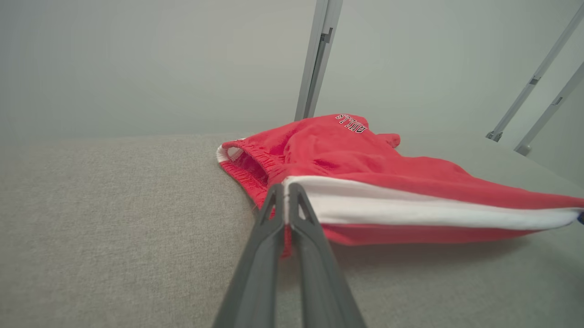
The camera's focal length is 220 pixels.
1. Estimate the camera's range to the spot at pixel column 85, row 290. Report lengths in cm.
13.2 cm
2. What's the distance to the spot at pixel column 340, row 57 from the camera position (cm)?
61.7 cm
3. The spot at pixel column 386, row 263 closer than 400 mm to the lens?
Yes
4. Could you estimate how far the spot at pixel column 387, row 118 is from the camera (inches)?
31.7 in
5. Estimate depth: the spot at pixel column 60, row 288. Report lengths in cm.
13.0 cm
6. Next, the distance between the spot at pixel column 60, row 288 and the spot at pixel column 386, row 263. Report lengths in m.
0.227 m
